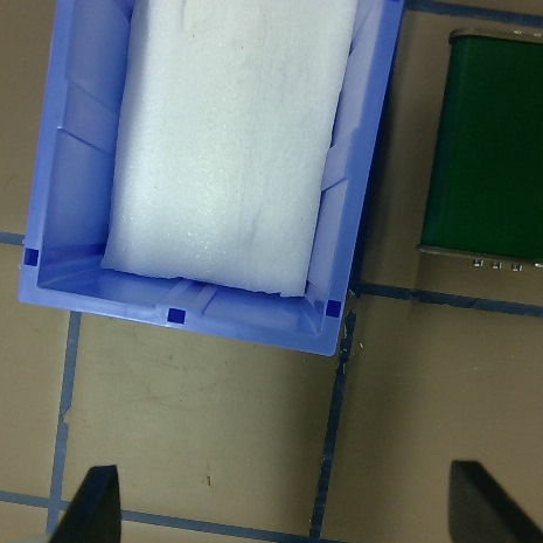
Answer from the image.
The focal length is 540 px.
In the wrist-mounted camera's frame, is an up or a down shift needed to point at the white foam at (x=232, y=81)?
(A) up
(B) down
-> A
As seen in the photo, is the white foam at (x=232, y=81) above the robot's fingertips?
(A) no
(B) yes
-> B
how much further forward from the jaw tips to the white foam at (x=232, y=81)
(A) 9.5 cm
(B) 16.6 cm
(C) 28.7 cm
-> C
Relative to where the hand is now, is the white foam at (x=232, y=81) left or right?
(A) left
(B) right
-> A
